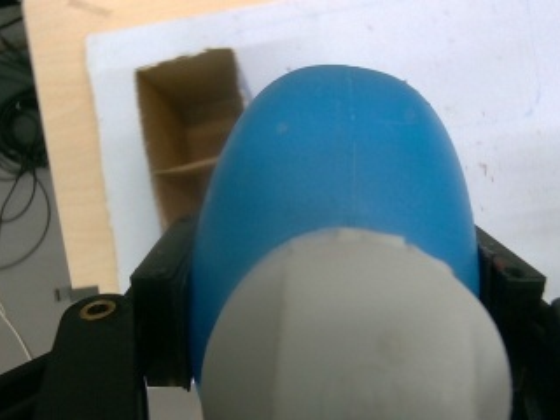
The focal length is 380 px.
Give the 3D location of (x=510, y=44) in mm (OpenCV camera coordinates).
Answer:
(303, -218, 497)

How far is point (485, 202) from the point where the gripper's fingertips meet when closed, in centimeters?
47.5

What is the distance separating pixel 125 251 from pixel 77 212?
0.094 metres

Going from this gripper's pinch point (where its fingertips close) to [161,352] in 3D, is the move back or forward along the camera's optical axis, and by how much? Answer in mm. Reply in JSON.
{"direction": "back", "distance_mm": 37}

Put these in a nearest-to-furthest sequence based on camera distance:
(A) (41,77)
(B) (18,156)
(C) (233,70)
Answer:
(C) (233,70), (A) (41,77), (B) (18,156)

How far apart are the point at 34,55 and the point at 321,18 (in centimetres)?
41.6

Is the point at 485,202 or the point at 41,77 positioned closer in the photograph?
the point at 485,202

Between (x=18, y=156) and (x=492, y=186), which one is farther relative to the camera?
(x=18, y=156)

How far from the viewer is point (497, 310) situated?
0.251ft

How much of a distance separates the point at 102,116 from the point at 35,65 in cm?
12.8

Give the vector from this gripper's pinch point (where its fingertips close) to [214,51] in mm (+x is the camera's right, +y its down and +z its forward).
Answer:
(-72, -158, 247)

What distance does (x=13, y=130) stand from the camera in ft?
3.988

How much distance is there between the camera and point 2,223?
1271 millimetres

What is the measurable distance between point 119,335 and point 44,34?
0.636 m

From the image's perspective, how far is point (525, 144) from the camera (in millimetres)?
501

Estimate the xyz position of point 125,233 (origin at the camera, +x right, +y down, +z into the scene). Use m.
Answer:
(-0.223, 0.034, 0.545)

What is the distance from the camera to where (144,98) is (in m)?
0.374

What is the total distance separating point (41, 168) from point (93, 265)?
0.884m

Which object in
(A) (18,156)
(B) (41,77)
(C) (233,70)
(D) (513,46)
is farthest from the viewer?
(A) (18,156)

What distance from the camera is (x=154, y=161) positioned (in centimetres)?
37.7

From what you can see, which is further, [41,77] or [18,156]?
[18,156]

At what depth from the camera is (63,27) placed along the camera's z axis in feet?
1.778

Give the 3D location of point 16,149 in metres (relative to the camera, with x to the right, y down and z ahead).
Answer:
(-0.852, -0.195, 1.221)

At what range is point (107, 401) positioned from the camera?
0.171 ft

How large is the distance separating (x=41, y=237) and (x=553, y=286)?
1.396 m

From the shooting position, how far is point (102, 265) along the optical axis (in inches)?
22.03

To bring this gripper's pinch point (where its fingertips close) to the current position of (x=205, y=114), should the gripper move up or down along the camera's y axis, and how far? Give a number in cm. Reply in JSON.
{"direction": "up", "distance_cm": 13.6}
